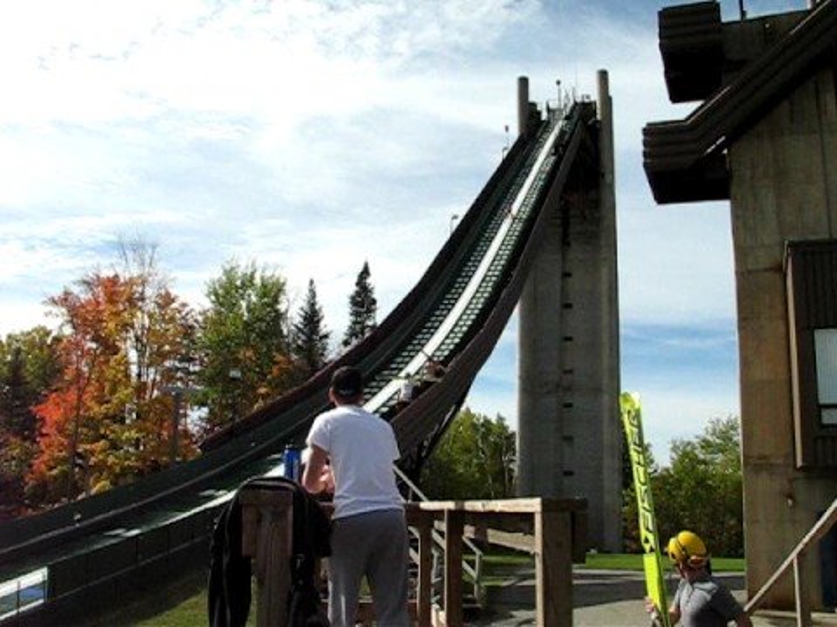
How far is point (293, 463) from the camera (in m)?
5.61
